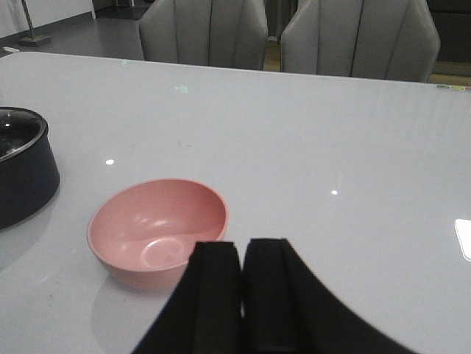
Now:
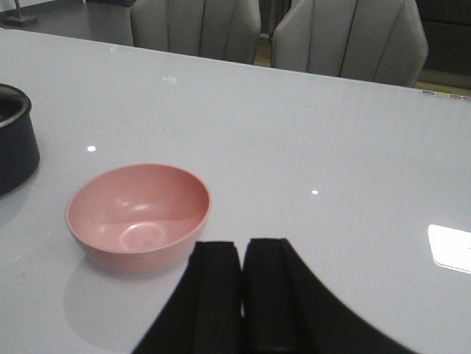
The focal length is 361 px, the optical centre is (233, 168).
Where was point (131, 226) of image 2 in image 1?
[151, 243]
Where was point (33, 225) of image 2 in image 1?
[57, 245]
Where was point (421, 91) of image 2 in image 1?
[435, 85]
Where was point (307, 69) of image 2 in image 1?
[317, 71]
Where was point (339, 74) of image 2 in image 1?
[350, 73]
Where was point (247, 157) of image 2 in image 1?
[262, 165]
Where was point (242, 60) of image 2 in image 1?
[251, 66]
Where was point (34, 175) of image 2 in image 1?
[56, 196]
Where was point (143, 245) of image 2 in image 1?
[164, 261]
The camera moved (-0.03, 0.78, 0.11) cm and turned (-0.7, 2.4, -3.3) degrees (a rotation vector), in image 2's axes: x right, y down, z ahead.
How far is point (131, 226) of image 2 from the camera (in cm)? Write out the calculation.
Match in image 1: (151, 243)
Lens distortion: small
Corrected for the turn = (151, 243) rotated by (0.7, -2.4, 3.3) degrees = (131, 234)
Shift in y = 234 − 226 = 8 px, too small to triangulate
Depth ≈ 39.2 cm
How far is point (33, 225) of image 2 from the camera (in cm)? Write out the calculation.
Match in image 1: (57, 245)
Lens distortion: small
Corrected for the turn = (57, 245) rotated by (0.7, -2.4, 3.3) degrees = (34, 231)
Shift in y = 231 − 225 = 6 px, too small to triangulate
Depth ≈ 39.8 cm
